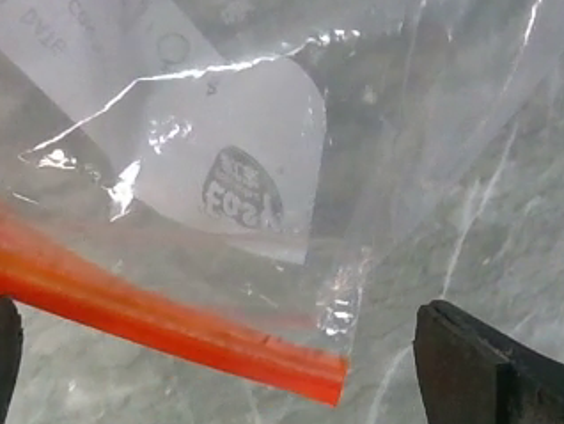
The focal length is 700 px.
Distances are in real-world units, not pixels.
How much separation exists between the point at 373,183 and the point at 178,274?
69 mm

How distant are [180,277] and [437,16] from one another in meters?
0.11

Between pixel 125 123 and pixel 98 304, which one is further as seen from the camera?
pixel 125 123

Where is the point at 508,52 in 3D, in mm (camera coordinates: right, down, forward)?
(71, -50, 224)

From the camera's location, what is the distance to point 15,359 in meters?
0.14

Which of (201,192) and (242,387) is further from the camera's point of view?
(242,387)

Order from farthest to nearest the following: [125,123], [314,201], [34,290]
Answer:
[314,201] > [125,123] > [34,290]

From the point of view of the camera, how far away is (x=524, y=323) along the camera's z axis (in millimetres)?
257

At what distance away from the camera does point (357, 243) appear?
23.3 cm

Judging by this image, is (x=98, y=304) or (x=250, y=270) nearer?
(x=98, y=304)

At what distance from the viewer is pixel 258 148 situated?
0.22m

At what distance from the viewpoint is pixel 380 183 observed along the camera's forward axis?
0.23 m

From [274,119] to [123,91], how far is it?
1.81 inches

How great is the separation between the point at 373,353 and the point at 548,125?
97 mm

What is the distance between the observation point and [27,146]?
0.20m

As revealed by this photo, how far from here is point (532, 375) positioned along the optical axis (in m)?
0.10

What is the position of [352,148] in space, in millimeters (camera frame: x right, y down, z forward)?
(22, -20, 222)

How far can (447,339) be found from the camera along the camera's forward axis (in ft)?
0.41

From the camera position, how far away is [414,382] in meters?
0.26

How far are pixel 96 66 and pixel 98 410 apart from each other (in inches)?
4.51

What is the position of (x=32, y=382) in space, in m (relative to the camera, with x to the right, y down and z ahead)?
(-0.082, 0.056, 0.224)

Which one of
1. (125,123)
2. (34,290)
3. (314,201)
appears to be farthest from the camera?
(314,201)
